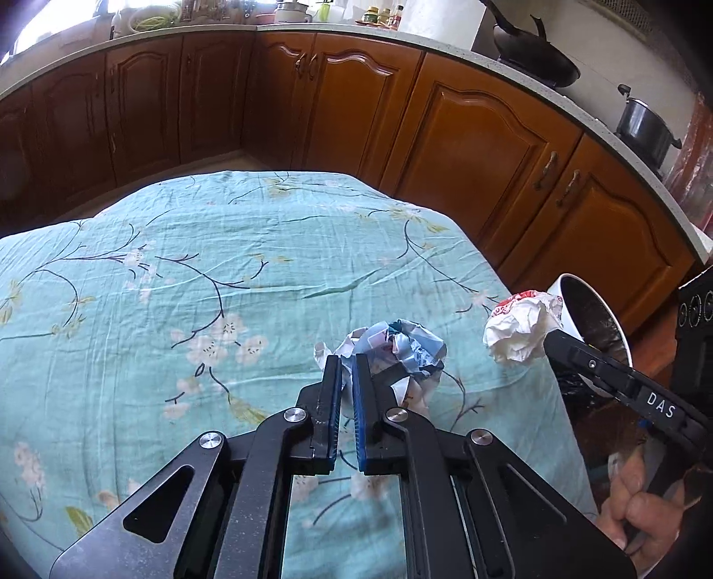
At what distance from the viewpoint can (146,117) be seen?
786 mm

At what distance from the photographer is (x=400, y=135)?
27.81 inches

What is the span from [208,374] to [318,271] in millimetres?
129

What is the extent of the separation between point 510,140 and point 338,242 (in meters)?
0.568

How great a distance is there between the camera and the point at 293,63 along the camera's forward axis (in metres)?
0.794

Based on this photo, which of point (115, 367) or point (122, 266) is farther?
point (122, 266)

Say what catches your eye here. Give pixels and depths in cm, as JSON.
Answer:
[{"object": "teal floral tablecloth", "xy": [223, 267], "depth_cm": 21.8}, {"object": "paper ball", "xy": [522, 330], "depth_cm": 14.7}, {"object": "crumpled blue-and-white wrapper", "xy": [401, 348], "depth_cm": 13.5}]

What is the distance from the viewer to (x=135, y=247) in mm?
205

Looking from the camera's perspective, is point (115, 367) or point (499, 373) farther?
point (499, 373)

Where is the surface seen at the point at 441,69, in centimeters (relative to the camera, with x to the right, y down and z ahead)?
(25.9, -58.6, 50.8)

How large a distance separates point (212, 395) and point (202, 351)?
33 millimetres

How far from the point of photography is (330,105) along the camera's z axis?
805 millimetres

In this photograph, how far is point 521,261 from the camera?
0.632 meters

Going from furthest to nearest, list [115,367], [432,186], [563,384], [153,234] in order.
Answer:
[432,186] > [563,384] > [153,234] > [115,367]

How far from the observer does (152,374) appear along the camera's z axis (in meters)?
0.144

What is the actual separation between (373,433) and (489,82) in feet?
2.474

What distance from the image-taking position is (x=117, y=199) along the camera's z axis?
92.3 centimetres

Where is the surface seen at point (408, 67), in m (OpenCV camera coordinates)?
(0.183, -0.631, 0.564)
